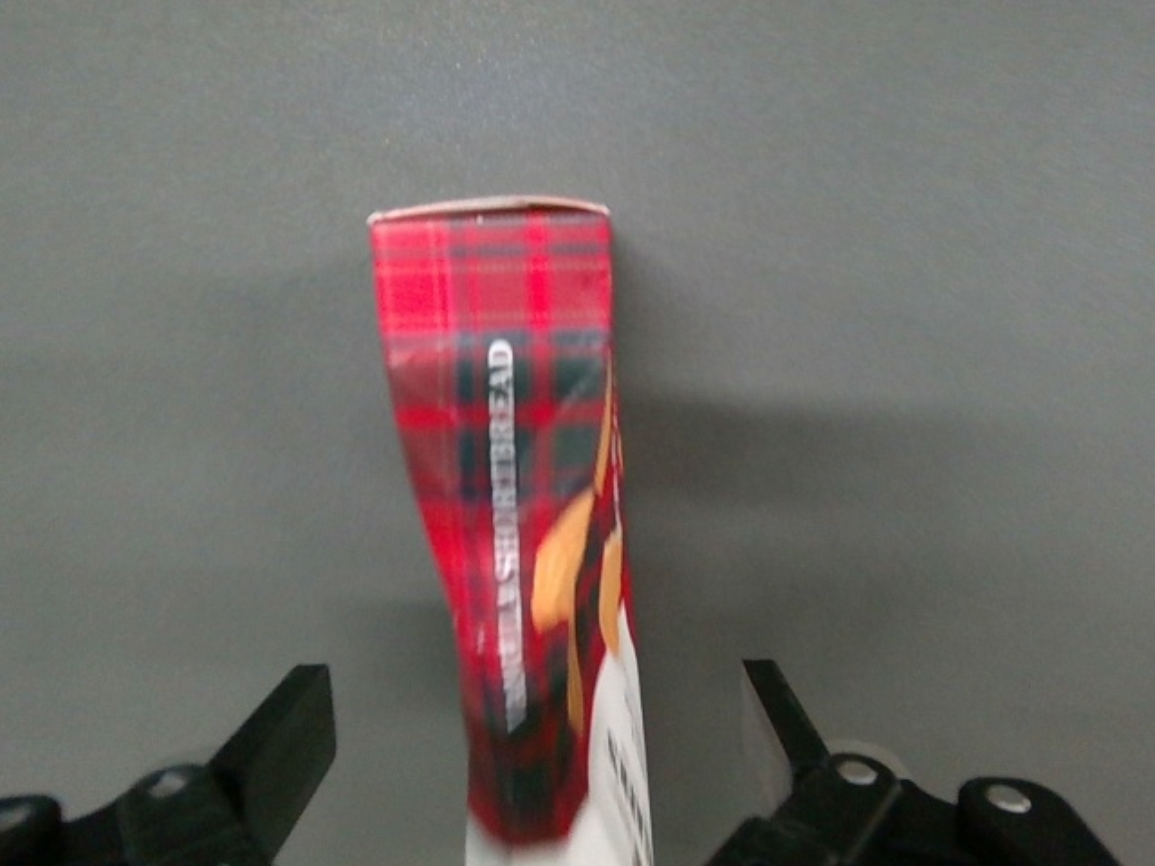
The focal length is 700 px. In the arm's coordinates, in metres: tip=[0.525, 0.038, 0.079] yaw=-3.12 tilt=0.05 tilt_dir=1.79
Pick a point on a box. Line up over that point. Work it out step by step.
Box: pixel (515, 488)
Spot straight below the gripper: (530, 666)
Gap right in the image ≈ 0.002 m
Gap up in the image ≈ 0.056 m
Image right, in the arm's axes = (cos(yaw), sin(yaw)) = (cos(-3.12), sin(-3.12)) = (-1.000, -0.022)
Image up, in the arm's axes = (-sin(yaw), cos(yaw)) = (0.022, -1.000)
Move = gap right × image right + gap up × image up = 0.002 × (-1.000, -0.022) + 0.056 × (0.022, -1.000) = (-0.001, -0.056) m
New position = tip + move = (0.525, 0.038) + (-0.001, -0.056) = (0.524, -0.018) m
Distance to move = √((-0.001)² + (-0.056)²) = 0.056 m
Lined up already (within 0.02 m)? 0.056 ≥ 0.02, so no
